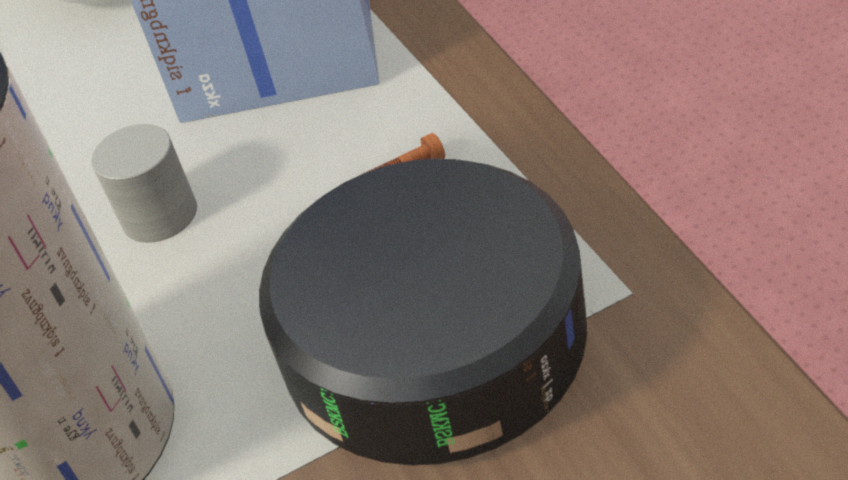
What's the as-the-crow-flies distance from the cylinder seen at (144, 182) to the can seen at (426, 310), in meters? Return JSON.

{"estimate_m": 0.11}

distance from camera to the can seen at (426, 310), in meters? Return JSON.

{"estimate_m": 0.30}

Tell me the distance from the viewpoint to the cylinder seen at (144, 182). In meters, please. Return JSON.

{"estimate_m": 0.37}

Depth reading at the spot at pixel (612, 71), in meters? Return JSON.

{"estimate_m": 1.62}

